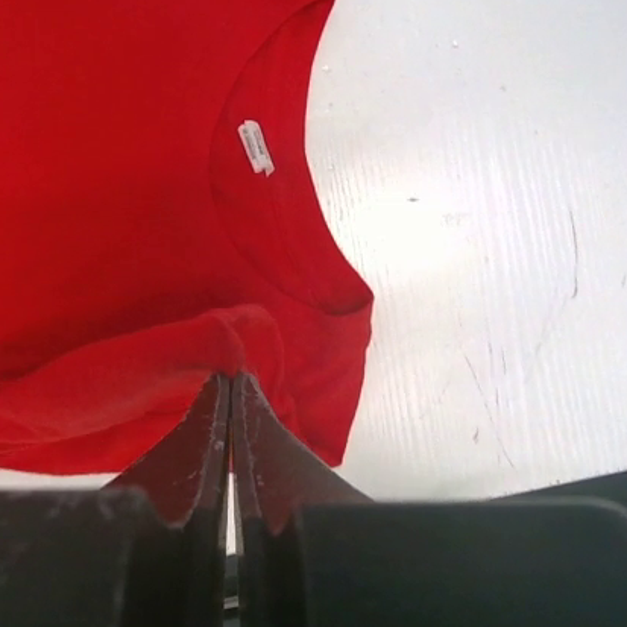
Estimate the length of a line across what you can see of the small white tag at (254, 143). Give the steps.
Real span ≈ 2.8 cm
Opposite edges: (246, 120), (265, 173)
Span in the image = √((265 − 246)² + (173 − 120)²) = 56 px
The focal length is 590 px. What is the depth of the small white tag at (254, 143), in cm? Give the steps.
Distance = focal length × real span ÷ span in the image = 590 × 2.8 ÷ 56 = 29.5 cm
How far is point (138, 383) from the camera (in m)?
0.272
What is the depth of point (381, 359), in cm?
33.3
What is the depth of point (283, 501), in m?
0.073
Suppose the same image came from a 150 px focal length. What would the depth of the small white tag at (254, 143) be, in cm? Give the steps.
Distance = focal length × real span ÷ span in the image = 150 × 2.8 ÷ 56 = 7.5 cm
